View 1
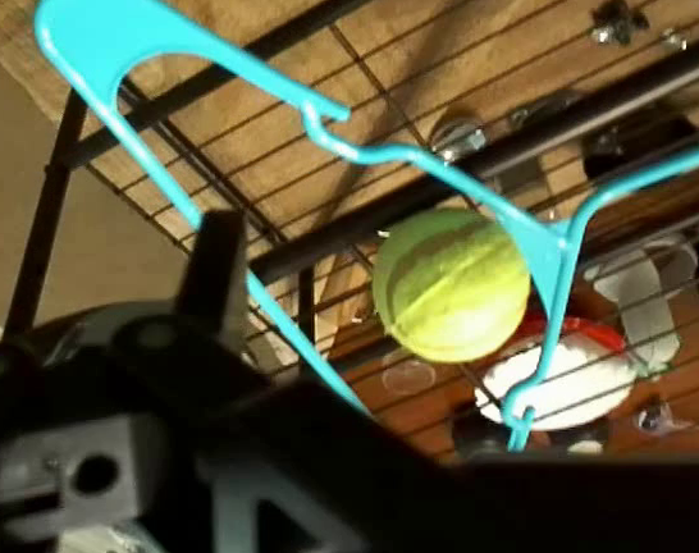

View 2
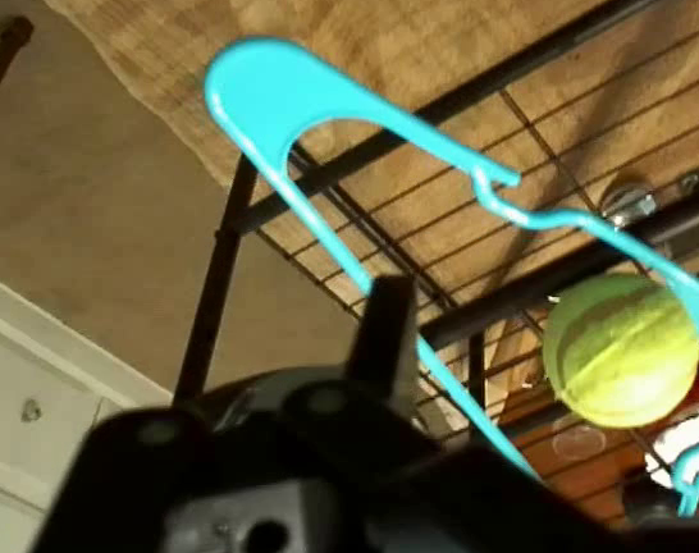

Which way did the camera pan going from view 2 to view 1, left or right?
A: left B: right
B

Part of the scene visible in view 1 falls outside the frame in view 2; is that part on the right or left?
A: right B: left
A

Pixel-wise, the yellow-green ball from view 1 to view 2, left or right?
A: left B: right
B

